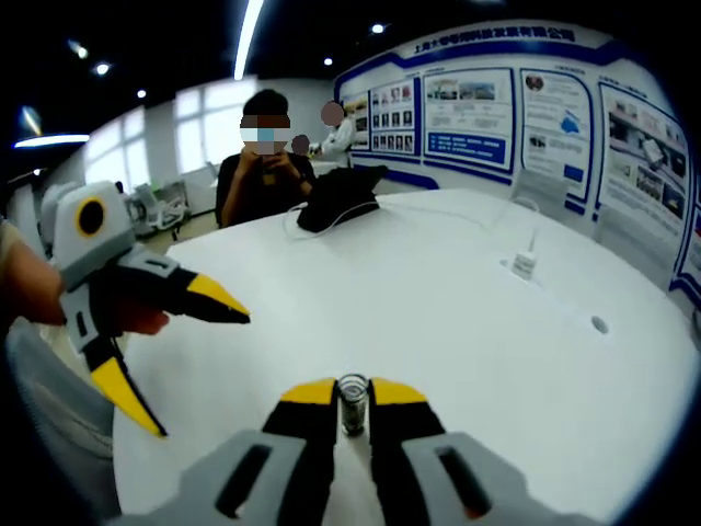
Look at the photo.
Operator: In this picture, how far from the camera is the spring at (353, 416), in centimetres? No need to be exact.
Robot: 12 cm.
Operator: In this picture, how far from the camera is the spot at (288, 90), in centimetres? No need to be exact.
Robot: 331 cm.
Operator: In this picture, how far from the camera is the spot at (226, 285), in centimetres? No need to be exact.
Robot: 31 cm.
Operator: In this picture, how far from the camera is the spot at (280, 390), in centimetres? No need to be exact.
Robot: 17 cm.
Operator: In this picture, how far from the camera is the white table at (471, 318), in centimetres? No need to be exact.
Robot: 24 cm.
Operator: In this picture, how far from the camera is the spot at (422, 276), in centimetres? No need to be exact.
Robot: 32 cm.
